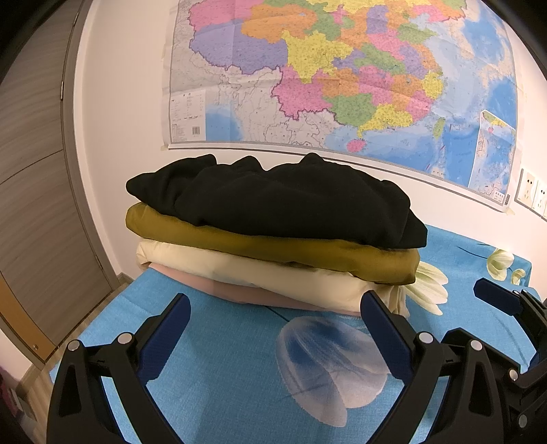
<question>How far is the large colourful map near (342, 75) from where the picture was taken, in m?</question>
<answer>0.299 m</answer>
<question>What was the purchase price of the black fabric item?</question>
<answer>The purchase price of the black fabric item cannot be determined from the photo.</answer>
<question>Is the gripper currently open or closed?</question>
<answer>The gripper is open.</answer>
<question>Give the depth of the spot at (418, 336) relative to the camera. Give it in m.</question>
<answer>0.062 m</answer>
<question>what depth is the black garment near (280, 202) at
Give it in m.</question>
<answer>0.222 m</answer>
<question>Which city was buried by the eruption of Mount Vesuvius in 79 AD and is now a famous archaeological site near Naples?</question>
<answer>The city was Pompeii.</answer>
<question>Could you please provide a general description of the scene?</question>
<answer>The photo shows a stack of folded fabric items, with a black one on top and olive, cream and pinkish ones beneath, resting on a blue surface with a floral pattern. A large colourful map hangs on the white wall behind it, and a brown door stands to the left. Black gripper parts are visible in the foreground.</answer>
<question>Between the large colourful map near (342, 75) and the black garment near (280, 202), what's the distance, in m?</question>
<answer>0.302 m</answer>
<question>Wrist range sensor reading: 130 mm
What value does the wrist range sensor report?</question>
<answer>The wrist range sensor reports 130 mm.</answer>
